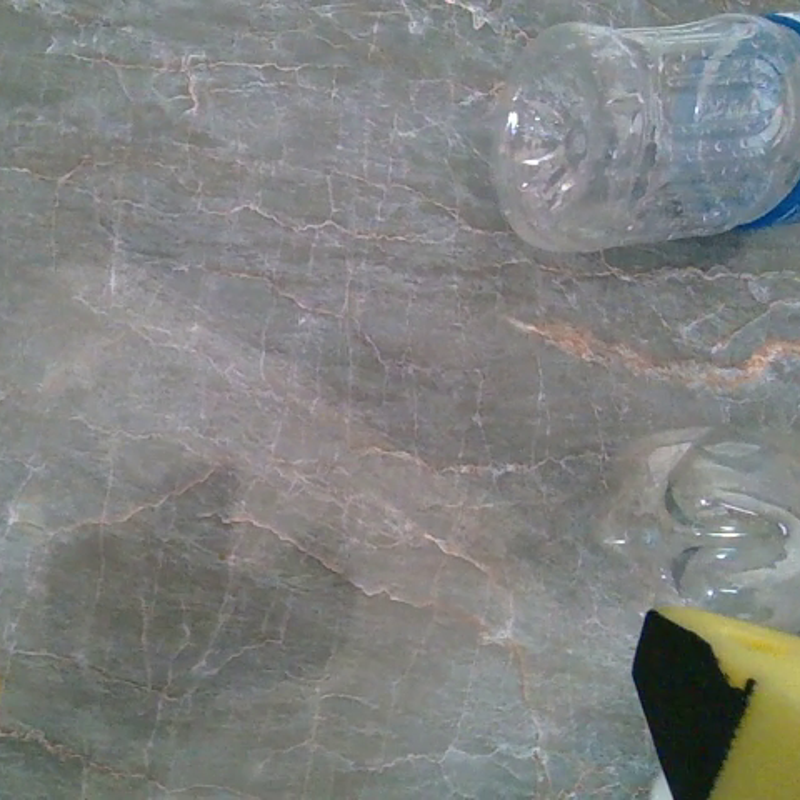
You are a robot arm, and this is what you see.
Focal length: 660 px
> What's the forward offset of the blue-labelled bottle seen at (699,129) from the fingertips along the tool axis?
~4.8 in
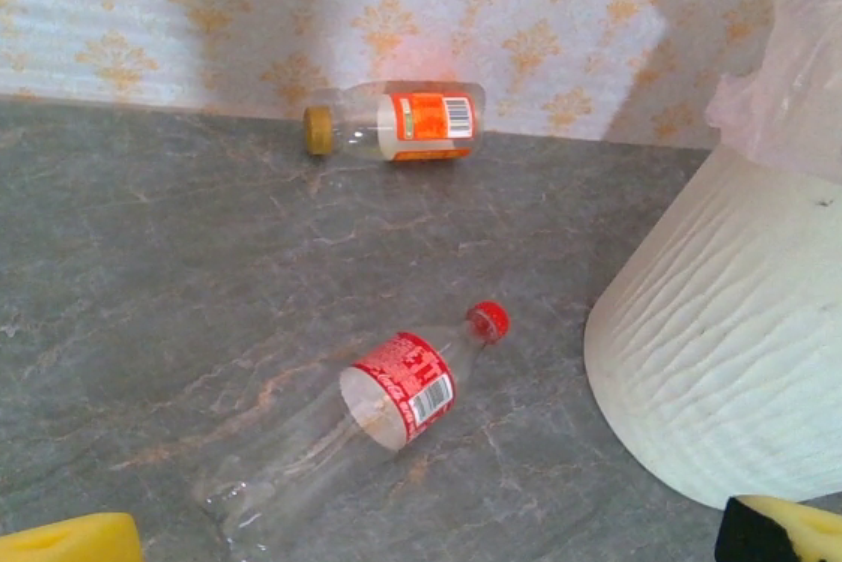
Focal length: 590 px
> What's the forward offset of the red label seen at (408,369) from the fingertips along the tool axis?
~9.5 in
